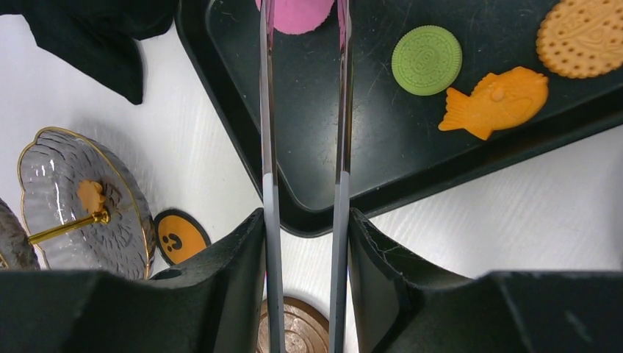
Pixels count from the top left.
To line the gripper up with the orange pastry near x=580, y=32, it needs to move 15.0 cm right.
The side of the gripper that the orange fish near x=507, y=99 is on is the right.
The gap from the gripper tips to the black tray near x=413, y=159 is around 12.2 cm.
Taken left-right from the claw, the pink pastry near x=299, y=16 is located 0.6 cm left.
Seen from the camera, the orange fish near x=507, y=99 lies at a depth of 19.1 cm.
